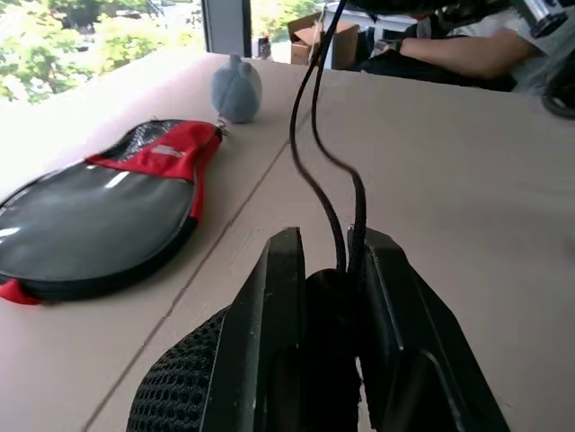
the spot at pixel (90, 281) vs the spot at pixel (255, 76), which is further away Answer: spot at pixel (255, 76)
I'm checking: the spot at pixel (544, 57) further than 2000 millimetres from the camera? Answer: No
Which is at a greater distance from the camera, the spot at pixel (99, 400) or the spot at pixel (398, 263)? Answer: spot at pixel (99, 400)
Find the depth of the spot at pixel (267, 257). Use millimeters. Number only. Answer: 78
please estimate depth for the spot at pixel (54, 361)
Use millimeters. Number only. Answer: 201
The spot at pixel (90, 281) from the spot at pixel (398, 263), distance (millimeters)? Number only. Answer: 224
